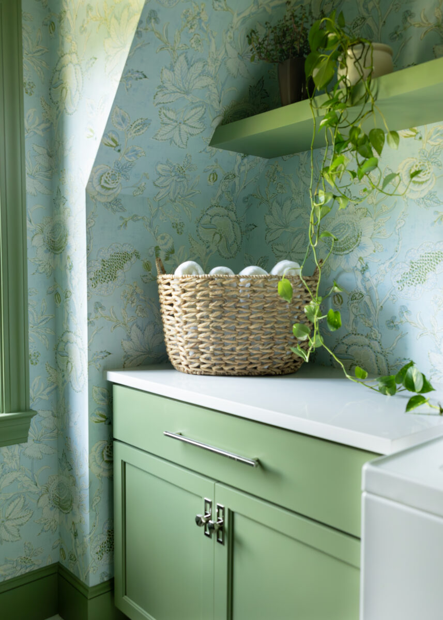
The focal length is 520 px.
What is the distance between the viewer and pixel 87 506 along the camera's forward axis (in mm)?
1560

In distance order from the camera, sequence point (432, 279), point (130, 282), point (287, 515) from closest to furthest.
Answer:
point (287, 515), point (432, 279), point (130, 282)

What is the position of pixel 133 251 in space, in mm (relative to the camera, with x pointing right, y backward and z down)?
(-275, -1620, -183)

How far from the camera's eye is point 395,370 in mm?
1418

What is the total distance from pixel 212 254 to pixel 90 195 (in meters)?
0.48

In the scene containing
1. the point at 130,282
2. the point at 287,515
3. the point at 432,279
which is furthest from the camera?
the point at 130,282

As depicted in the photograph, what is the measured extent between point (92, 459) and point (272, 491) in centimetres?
71

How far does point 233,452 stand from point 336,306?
0.63 metres

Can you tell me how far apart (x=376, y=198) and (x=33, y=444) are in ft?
4.23

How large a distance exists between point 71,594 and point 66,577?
0.05 meters

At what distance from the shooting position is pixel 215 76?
4.83 feet

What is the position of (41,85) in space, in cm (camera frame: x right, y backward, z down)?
(-56, -163, -70)

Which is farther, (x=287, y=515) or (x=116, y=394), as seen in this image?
(x=116, y=394)

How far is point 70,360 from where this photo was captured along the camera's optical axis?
1.62m

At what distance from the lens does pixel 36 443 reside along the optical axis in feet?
5.49

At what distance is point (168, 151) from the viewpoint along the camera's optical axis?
1543 mm

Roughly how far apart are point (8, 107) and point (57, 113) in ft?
0.47

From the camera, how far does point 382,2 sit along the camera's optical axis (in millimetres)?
1384

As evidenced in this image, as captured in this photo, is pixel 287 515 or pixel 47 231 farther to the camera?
pixel 47 231

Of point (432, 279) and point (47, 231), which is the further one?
point (47, 231)

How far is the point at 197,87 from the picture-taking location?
1460mm

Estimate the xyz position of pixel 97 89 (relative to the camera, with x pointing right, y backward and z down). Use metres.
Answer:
(-0.34, -1.43, -0.61)

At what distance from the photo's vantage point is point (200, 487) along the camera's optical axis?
4.05 ft
